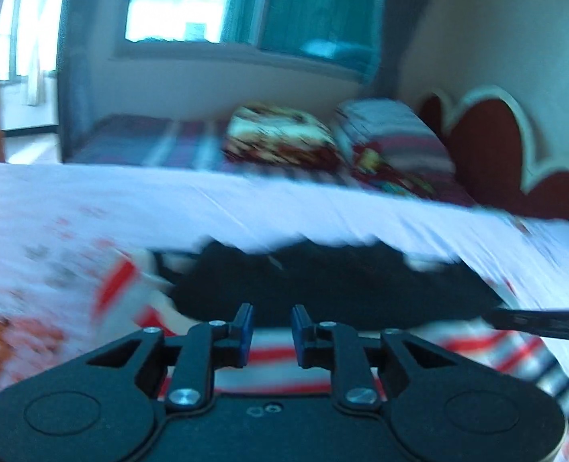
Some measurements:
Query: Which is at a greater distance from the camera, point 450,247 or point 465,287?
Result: Point 450,247, it's more distant.
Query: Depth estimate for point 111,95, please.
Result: 147.0 centimetres from the camera.
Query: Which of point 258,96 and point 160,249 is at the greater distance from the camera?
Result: Point 258,96 is farther.
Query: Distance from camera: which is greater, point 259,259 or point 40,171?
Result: That's point 40,171.
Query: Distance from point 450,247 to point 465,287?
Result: Roughly 12.3 centimetres.
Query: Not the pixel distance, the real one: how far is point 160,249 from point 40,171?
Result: Looks like 33.0 centimetres.
